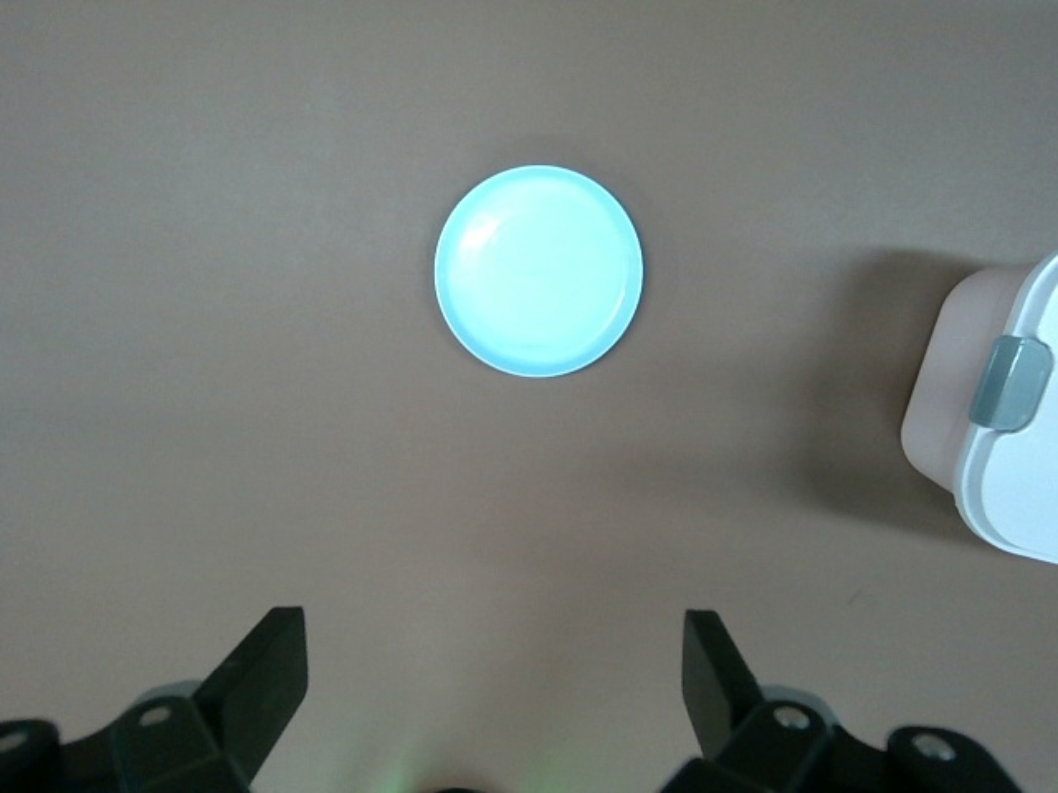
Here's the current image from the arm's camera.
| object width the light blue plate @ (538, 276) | 18.4cm. |
